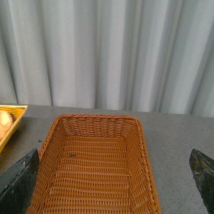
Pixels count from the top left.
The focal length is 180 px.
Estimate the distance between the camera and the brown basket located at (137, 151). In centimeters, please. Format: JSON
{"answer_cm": 43.2}

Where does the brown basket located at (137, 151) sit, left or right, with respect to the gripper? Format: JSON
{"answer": "right"}

